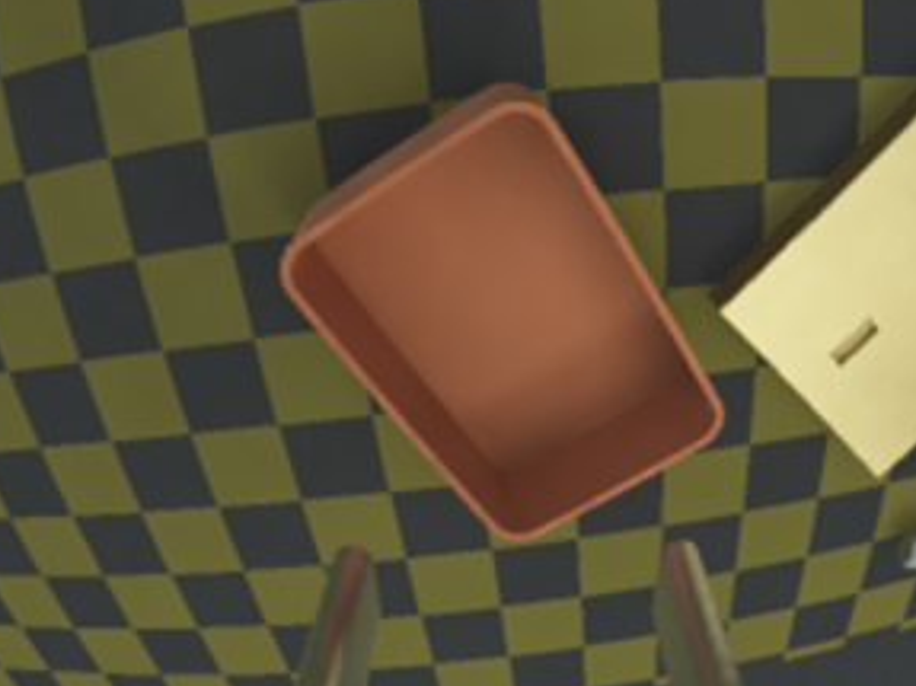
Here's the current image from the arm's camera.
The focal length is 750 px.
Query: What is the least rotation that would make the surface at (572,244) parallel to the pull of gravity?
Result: About 90 degrees
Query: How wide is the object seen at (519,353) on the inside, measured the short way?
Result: About 6.7 cm
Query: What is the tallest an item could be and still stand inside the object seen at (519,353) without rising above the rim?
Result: About 3.0 cm
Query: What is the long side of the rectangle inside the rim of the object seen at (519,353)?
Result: About 10.0 cm
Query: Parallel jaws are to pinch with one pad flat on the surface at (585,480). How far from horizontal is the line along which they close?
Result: About 0 degrees
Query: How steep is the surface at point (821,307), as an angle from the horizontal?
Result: About 0 degrees
